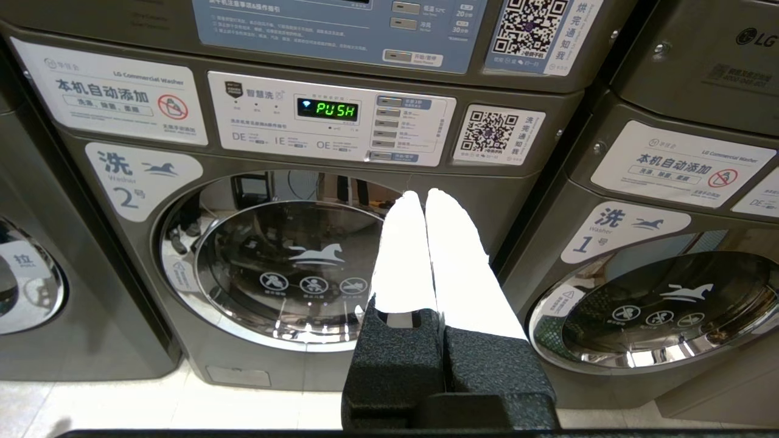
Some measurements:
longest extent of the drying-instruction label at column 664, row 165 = 19 cm.
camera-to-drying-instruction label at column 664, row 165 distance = 52 cm.
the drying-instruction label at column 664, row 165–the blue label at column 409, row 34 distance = 38 cm.
